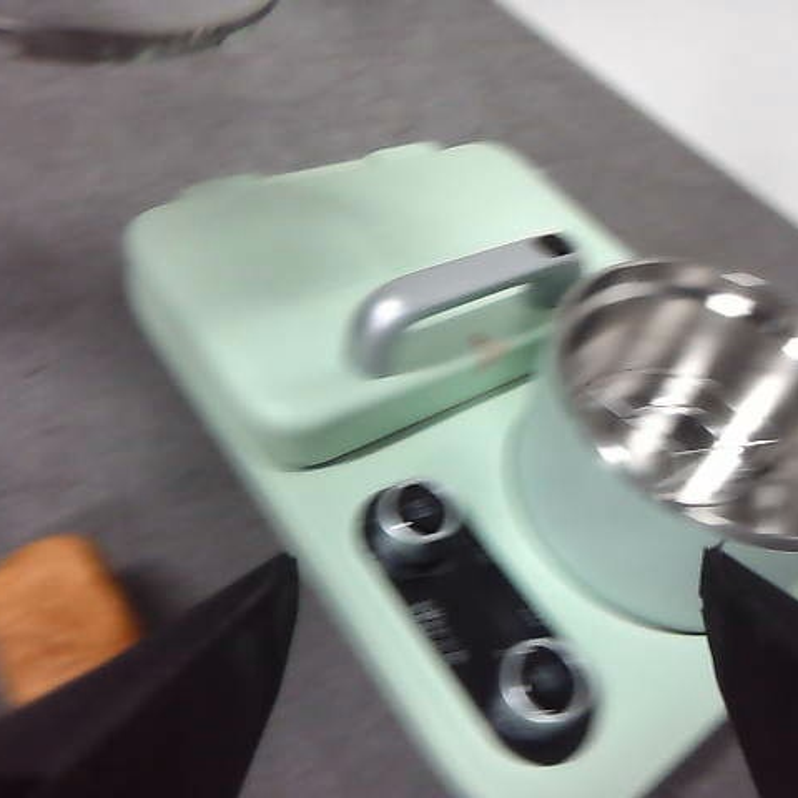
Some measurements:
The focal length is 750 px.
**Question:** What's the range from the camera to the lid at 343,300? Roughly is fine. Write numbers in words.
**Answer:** thirty-seven centimetres

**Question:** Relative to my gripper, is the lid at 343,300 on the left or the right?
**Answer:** left

